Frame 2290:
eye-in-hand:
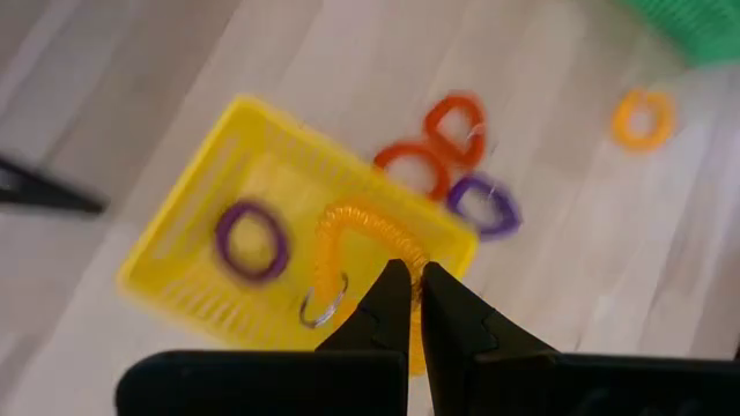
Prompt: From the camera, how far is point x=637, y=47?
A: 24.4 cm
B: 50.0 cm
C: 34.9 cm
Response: C

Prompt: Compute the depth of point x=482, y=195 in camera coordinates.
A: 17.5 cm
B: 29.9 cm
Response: B

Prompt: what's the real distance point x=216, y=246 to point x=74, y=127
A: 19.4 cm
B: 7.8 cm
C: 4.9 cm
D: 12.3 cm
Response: D

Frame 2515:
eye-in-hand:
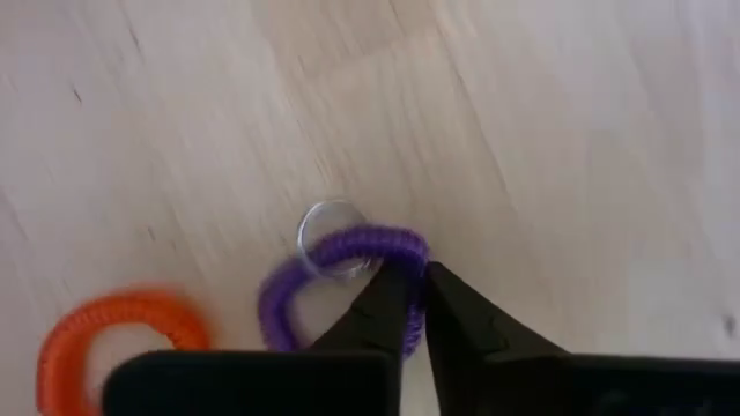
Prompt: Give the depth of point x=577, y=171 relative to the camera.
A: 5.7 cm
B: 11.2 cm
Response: B

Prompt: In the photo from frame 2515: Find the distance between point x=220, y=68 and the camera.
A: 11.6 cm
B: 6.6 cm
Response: A

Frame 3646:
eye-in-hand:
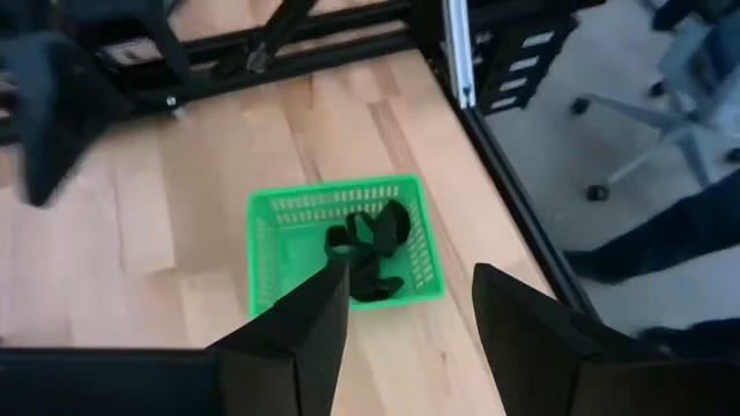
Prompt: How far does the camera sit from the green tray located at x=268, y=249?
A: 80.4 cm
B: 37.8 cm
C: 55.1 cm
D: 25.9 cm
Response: B

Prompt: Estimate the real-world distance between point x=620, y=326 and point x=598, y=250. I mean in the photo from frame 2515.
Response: 2.5 cm

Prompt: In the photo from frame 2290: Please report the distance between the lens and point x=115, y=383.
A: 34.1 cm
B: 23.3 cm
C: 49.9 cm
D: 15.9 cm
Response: B

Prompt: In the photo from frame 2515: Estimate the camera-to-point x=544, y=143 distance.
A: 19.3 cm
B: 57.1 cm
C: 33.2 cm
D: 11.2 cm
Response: D

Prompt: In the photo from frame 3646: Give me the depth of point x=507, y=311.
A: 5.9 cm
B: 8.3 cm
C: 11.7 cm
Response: B

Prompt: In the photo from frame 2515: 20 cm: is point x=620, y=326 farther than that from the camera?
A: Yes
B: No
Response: B

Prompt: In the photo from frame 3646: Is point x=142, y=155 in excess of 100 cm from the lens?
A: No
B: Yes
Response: A

